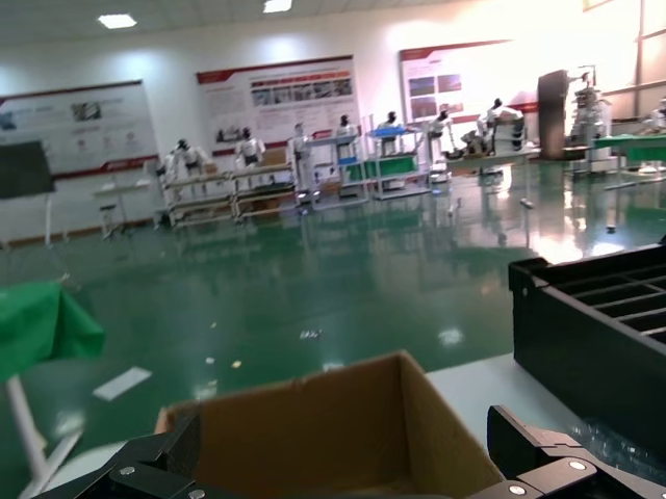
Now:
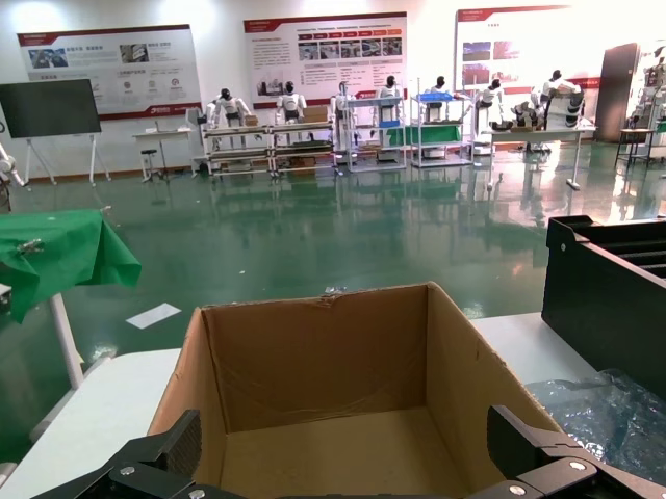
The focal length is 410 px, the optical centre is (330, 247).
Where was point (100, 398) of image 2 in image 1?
out of view
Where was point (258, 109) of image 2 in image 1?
[217, 156]
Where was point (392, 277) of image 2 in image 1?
[366, 313]
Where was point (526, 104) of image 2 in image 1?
[473, 132]
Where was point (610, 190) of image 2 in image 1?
[561, 206]
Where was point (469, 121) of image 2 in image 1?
[423, 151]
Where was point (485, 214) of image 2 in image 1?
[449, 240]
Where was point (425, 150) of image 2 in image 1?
[384, 182]
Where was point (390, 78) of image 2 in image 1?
[344, 117]
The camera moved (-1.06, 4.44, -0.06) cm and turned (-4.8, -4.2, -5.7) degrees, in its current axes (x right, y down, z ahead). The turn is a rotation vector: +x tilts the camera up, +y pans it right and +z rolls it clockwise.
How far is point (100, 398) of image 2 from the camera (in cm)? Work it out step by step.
Same point in image 1: out of view, so can't triangulate
Depth by eye ≈ 52.6 cm
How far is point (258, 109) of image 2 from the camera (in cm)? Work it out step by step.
Same point in image 1: (217, 156)
Lens distortion: small
With the camera's turn undone = (217, 156) rotated by (4.8, 4.2, 5.7) degrees = (258, 112)
Shift in y = 112 - 109 = 3 px, too small to triangulate
Depth by eye ≈ 700.5 cm
